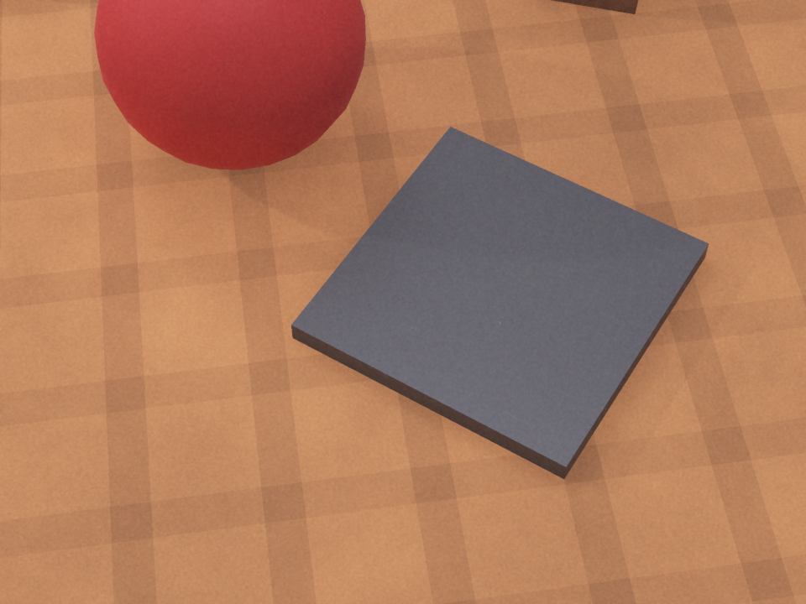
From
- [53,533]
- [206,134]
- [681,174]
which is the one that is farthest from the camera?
[681,174]

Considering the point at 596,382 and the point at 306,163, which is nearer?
the point at 596,382

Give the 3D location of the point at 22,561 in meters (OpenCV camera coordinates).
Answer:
(-0.093, 0.063, 0.384)

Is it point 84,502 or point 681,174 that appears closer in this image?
point 84,502

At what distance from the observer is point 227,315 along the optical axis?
0.426m

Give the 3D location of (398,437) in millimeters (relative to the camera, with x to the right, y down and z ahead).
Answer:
(-1, 35, 404)

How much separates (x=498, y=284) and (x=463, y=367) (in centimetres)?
2.9

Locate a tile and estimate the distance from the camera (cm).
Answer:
(503, 299), 42.2 cm

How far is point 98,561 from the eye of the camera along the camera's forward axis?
0.384m

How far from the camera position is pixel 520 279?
0.425 meters

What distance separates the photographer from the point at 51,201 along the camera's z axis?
450mm

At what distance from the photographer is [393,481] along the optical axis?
39.6 centimetres

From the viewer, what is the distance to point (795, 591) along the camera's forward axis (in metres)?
0.378

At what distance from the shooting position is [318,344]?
41.6 centimetres

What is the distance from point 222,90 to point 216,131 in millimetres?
13

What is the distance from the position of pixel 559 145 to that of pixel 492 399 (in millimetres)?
95

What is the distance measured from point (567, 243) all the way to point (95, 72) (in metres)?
0.156

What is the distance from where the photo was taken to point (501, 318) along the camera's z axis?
16.45 inches
